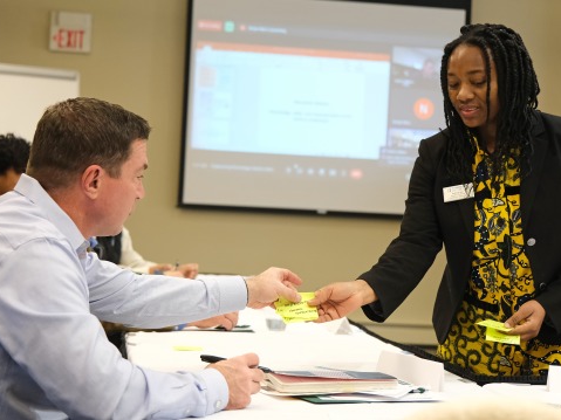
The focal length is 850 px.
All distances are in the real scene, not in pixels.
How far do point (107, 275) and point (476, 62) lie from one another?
1.13 meters

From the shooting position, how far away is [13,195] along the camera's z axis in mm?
1647

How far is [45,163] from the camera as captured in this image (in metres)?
1.69

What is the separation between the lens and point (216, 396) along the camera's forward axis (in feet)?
5.34

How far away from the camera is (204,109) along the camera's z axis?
20.7 feet

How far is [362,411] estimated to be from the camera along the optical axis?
1.70m

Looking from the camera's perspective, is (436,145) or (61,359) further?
(436,145)

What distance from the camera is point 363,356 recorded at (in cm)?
248

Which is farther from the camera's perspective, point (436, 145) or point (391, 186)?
point (391, 186)

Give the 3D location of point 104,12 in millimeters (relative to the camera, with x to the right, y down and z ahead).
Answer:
(-1299, -1464, 6312)

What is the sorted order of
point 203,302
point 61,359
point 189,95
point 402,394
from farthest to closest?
point 189,95 > point 203,302 > point 402,394 > point 61,359

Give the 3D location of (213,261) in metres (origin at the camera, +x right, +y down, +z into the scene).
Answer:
(-0.50, 0.39, 6.43)

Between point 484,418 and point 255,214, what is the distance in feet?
19.2

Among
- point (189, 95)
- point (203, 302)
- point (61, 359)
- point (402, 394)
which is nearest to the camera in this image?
point (61, 359)

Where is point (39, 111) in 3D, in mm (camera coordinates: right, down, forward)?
(-1667, -680, 5898)

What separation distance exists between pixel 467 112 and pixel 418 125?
4228mm

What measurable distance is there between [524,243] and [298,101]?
4.29 m

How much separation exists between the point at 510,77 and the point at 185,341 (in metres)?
1.26

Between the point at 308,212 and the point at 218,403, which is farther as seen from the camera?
the point at 308,212

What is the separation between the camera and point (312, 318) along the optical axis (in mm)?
2072

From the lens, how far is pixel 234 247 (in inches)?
253

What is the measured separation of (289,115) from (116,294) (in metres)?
4.37

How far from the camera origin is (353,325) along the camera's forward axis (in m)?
3.35
